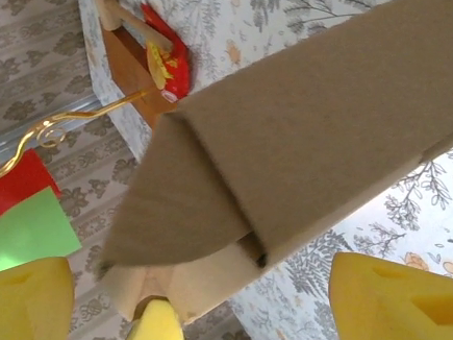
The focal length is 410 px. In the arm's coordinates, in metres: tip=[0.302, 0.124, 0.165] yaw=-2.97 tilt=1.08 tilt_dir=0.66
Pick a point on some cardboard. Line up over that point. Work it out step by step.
Cardboard: at (267, 156)
Spot straight below the gripper: (236, 253)
Offset right in the picture ~ -0.009 m (measured in the arm's xy plane; from this camera angle, the point appears right of the landing spot)
Offset up in the picture ~ 0.019 m
Picture right, in the arm's axes = (cos(yaw), sin(yaw)) = (cos(-2.97), sin(-2.97)) = (-0.985, -0.171)
Picture up, in the arm's axes = (-sin(yaw), cos(yaw)) = (0.171, -0.985)
Move = offset right * picture right + offset up * picture up = -0.009 * (-0.985, -0.171) + 0.019 * (0.171, -0.985) = (0.012, -0.017) m
Goal = tip + move = (0.302, 0.124) + (0.012, -0.017) = (0.314, 0.107) m
Length of the move = sqrt(0.012**2 + (-0.017)**2) = 0.021 m
Lined up already (within 0.02 m)? 0.021 >= 0.02, so no
